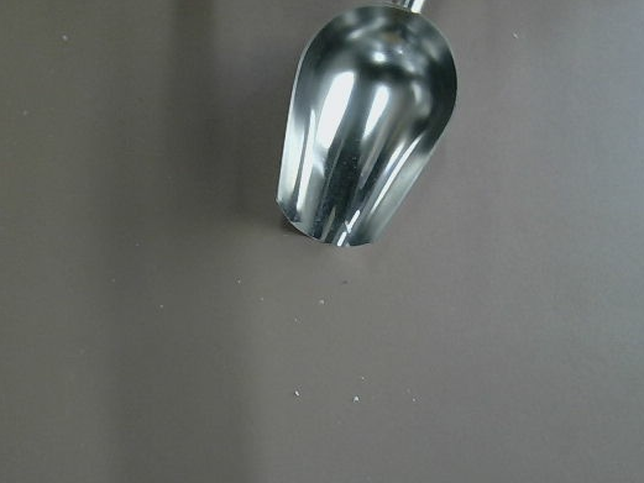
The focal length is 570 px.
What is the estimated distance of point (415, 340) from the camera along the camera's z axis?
0.38 metres

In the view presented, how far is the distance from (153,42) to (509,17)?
237 mm

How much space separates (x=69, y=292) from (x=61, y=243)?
1.29 inches

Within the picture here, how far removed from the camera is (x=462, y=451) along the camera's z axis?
376 millimetres

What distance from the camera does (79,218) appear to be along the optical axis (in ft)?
1.25

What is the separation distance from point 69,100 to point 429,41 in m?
0.24

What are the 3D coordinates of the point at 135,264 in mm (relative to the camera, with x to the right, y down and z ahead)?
(-124, 16, 379)

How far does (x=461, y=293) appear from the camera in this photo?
379mm

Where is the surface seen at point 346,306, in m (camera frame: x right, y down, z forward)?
(0.016, 0.044, 0.379)

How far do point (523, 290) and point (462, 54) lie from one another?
0.16 metres

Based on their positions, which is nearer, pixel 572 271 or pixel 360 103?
pixel 360 103

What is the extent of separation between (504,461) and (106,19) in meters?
0.40

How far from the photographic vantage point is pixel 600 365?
378 millimetres

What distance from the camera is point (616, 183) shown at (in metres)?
0.38

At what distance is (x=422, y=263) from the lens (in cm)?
38.0

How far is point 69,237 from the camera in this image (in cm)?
37.9

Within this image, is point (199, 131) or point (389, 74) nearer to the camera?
point (389, 74)

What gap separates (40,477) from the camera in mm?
374

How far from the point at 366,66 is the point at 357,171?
0.209 ft

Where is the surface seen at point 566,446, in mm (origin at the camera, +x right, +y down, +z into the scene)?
(162, 136, 377)

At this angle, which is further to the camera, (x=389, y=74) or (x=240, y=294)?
(x=240, y=294)
